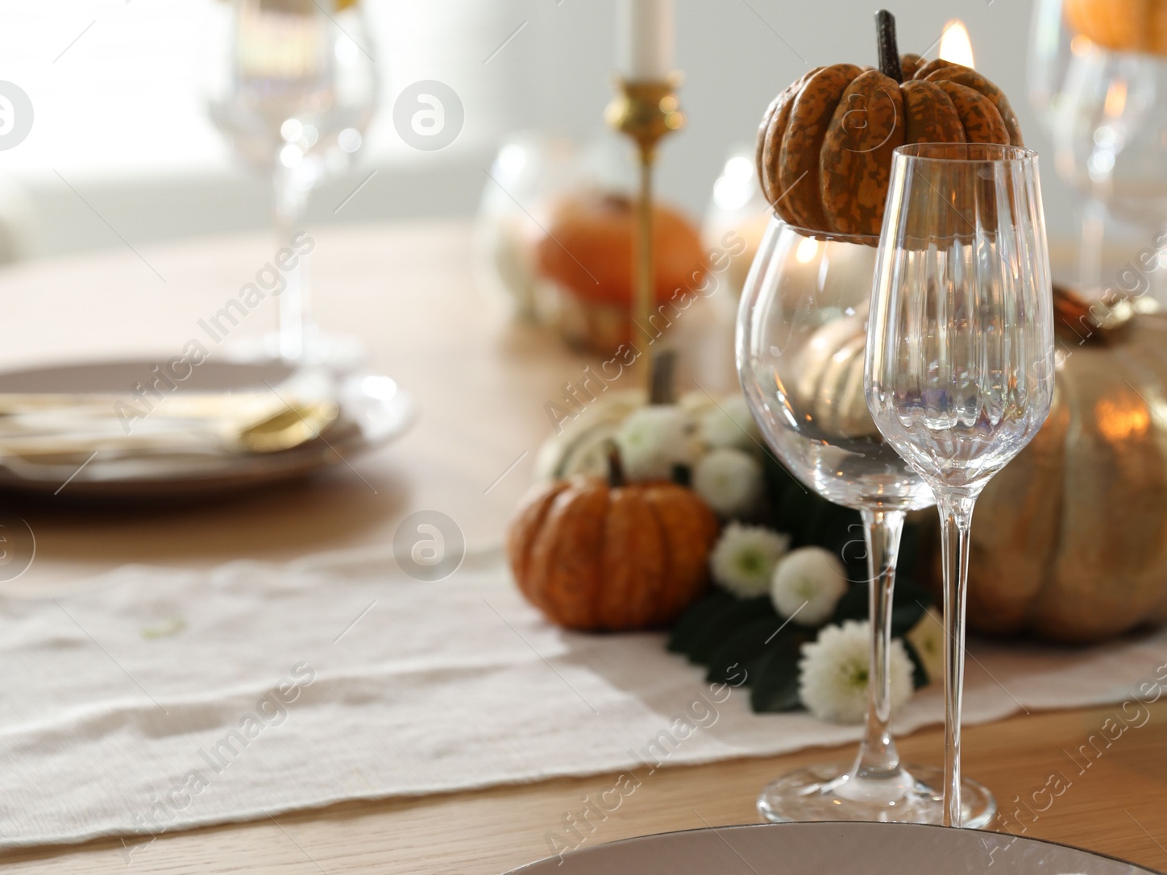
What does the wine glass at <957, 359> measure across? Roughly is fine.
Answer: 0.05 metres.
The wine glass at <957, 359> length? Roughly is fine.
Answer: 0.20 metres.
